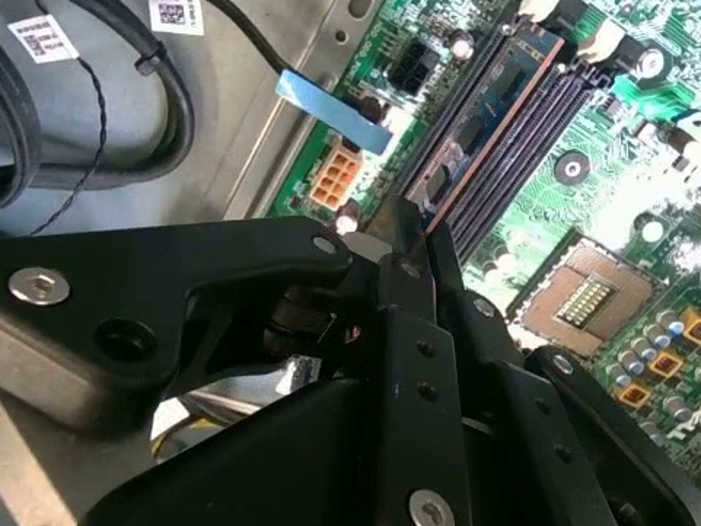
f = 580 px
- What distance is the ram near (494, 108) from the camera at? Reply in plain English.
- Estimated at 17.2 cm.
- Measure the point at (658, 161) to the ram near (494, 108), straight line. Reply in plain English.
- approx 6.1 cm
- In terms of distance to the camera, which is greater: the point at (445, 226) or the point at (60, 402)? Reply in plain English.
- The point at (445, 226), I'd say.
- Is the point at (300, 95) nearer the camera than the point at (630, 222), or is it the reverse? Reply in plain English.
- It's the point at (300, 95).
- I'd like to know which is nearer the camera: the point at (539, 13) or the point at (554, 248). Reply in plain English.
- Should be the point at (539, 13).
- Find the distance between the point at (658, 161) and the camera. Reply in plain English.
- Looks like 18.4 cm.
